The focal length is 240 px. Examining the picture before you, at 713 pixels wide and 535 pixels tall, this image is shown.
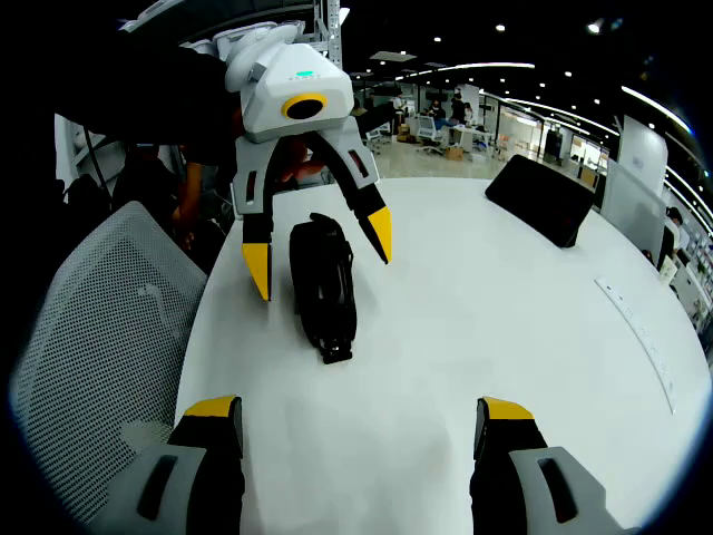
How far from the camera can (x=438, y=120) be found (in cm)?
332.9

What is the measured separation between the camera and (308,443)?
0.138 metres

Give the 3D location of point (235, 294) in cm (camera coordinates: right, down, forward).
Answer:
(-14.6, 1.4, 25.6)

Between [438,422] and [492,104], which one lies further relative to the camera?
[492,104]

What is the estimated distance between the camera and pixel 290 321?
0.736 feet

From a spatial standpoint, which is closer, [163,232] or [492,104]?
[163,232]

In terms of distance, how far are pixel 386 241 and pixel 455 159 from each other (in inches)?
155.43

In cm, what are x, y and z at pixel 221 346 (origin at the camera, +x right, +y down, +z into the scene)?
(-13.6, 6.2, 20.2)

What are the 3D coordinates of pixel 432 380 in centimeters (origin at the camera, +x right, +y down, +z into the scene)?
(6.0, 7.8, 17.2)

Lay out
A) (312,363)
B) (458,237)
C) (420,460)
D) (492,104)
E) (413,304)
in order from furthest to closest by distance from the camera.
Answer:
(492,104)
(458,237)
(413,304)
(312,363)
(420,460)

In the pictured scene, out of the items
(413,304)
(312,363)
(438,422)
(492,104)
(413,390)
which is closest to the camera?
(438,422)

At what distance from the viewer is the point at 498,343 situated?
19.1 cm

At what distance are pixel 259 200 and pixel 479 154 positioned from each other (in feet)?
15.473

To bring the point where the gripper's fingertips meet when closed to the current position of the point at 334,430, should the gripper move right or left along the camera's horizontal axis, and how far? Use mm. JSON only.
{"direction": "left", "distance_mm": 21}

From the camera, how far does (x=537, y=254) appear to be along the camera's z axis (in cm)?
29.7

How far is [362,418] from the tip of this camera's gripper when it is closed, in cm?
4.6

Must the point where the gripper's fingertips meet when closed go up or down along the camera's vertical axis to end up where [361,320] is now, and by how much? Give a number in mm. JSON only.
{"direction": "up", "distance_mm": 27}

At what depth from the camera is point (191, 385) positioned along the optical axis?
0.545ft

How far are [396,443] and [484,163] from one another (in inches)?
169.70

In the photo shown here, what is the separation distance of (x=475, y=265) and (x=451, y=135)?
4.166 meters

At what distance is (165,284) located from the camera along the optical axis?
231 millimetres

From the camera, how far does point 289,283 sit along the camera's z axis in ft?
0.875

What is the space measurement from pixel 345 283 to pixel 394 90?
18.032 feet

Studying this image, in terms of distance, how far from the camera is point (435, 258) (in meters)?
0.290

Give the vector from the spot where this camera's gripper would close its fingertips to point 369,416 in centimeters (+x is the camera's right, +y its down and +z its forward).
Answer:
(0.4, 3.6, 2.8)

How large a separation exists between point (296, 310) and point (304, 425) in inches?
4.64
